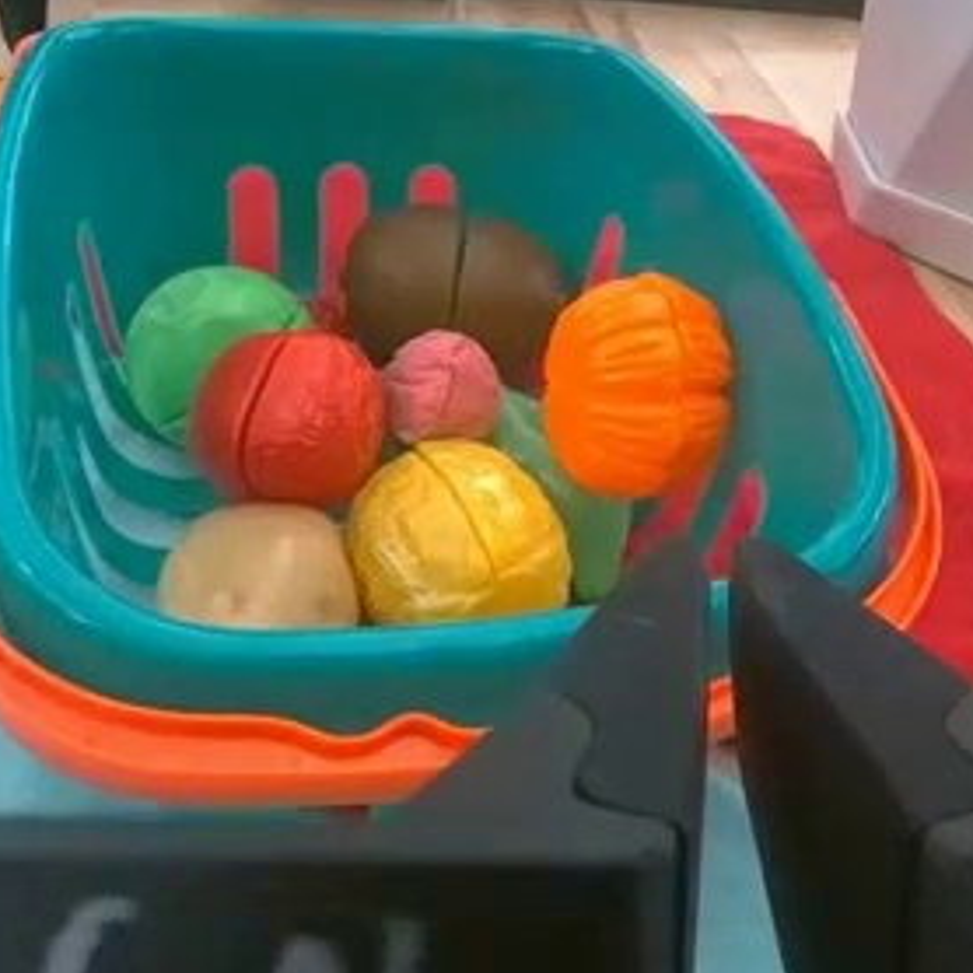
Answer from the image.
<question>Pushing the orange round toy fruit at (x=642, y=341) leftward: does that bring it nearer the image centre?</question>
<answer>yes</answer>
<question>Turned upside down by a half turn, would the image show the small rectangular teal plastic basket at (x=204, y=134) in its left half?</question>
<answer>no</answer>
